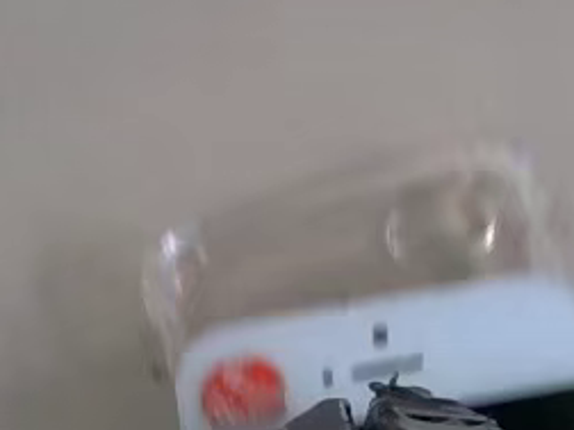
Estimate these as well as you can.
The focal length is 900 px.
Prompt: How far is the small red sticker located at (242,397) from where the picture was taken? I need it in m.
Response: ~0.116 m.

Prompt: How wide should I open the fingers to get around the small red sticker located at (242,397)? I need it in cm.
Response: ~1.1 cm.

